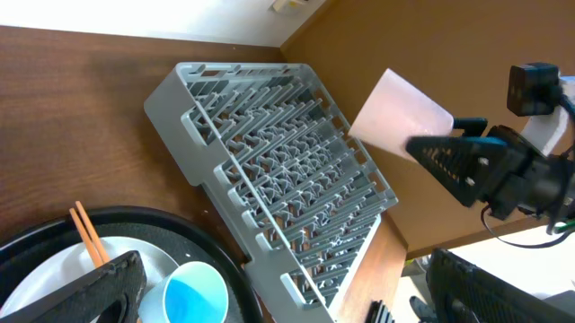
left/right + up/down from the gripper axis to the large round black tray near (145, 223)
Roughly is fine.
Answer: 19cm to the left and 17cm down.
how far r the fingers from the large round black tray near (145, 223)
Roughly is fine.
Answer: 36cm.
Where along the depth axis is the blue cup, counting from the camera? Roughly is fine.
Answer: 34cm.
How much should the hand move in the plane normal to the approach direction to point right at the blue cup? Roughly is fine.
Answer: 12cm to the left and 22cm down.
